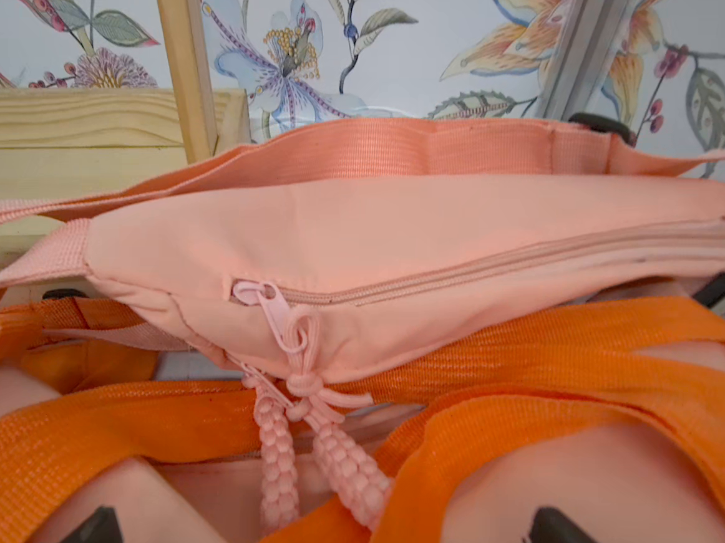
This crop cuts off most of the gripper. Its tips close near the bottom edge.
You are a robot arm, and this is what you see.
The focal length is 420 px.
Which way and how far, horizontally and vertically, to line the fingers up with the pink bag at (x=421, y=242)?
[A] left 1.6 in and down 1.1 in
[B] right 1.6 in and up 1.1 in
[C] right 1.6 in and down 1.1 in
[D] left 1.6 in and up 1.1 in

B

After a 2 in push forward along its pointing axis, is the end effector still shy of the pink bag at (x=421, y=242)?
[A] No
[B] Yes

B

